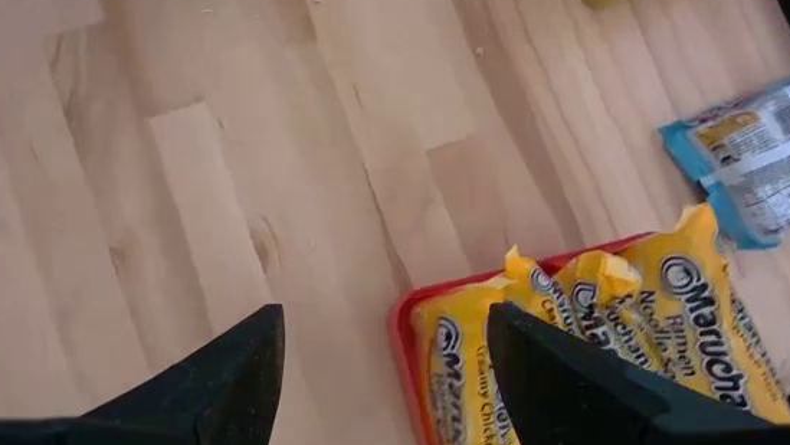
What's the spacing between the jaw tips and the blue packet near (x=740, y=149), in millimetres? 368 millimetres
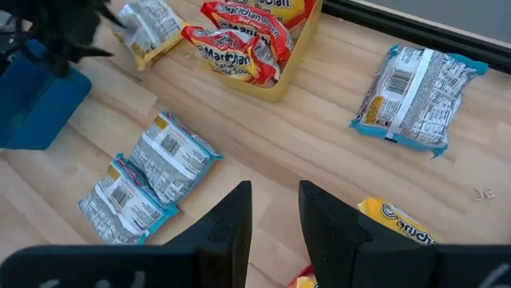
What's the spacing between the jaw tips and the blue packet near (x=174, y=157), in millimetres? 302 millimetres
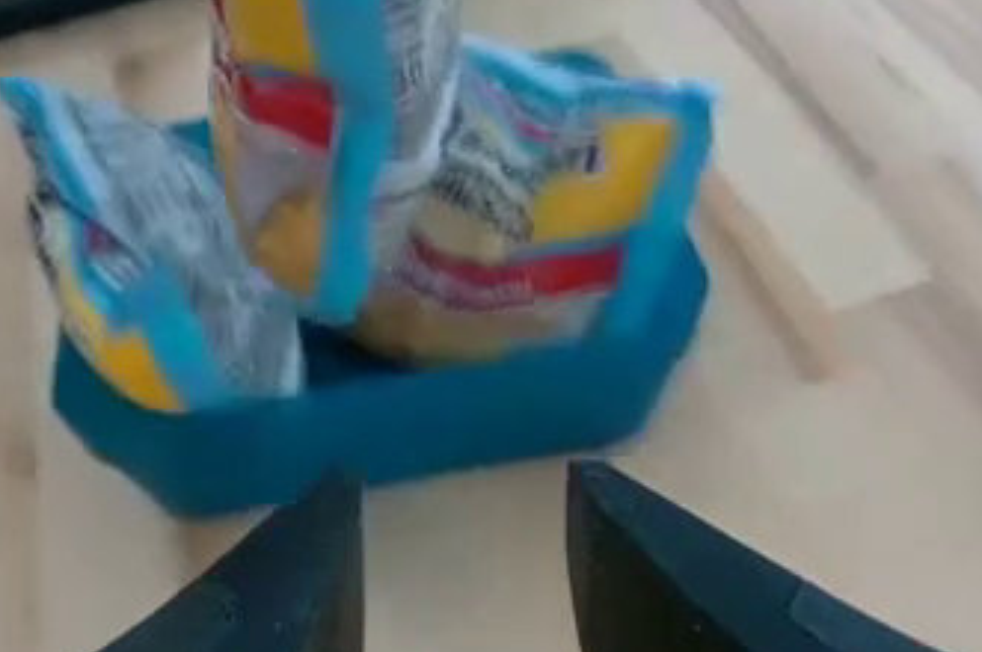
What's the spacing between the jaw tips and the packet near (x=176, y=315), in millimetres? 162 millimetres
